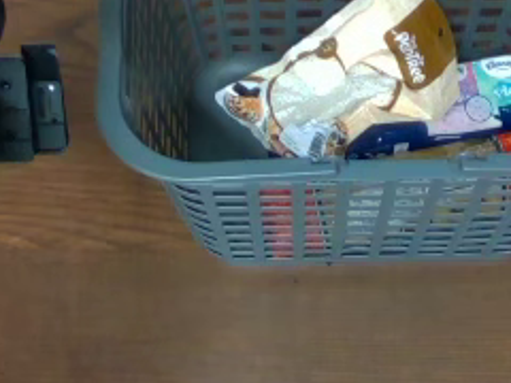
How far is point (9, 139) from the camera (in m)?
0.596
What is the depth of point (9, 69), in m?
0.576
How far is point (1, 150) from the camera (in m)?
0.598
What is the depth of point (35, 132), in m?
0.618
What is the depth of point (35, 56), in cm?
60.2
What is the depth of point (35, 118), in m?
0.614
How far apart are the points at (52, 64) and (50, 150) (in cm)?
5.4
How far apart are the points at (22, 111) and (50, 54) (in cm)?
4.3
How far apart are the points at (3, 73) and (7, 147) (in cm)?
4.6
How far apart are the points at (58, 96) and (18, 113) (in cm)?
3.2
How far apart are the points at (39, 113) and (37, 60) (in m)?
0.033
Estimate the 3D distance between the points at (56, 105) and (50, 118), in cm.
0.9
